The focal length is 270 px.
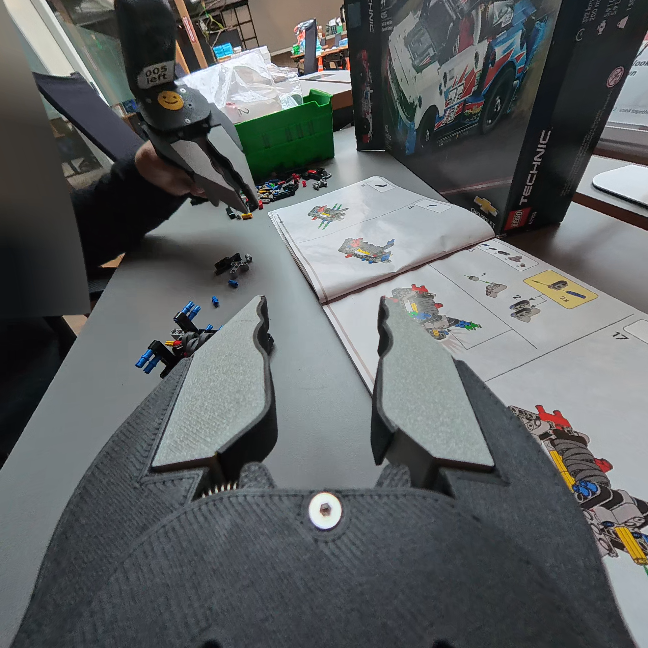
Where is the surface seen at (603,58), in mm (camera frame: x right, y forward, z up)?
(193, 188, 183)

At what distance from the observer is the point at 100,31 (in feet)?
14.283

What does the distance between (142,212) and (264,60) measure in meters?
0.471

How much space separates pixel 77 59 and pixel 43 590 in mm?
5950

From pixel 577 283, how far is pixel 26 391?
1.807 ft

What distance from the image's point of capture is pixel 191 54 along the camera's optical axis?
15.498 ft

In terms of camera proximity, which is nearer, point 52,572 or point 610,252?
point 52,572

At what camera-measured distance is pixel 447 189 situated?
1.164 ft

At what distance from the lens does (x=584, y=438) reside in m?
0.144

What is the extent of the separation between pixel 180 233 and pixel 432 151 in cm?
41.5

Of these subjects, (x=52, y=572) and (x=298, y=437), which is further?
(x=298, y=437)

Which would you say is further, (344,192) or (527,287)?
(344,192)

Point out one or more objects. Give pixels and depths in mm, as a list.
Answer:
- yellow smiley sticker [170,100]: 298 mm
- silver hex screw [324,510]: 52 mm

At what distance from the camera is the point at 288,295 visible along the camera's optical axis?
287 mm

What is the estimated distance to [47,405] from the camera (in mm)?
247

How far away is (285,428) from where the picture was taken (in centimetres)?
18.6

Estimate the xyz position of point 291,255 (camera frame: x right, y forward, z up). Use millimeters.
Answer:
(-41, 344, 86)

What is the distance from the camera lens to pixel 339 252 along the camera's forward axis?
0.312 meters
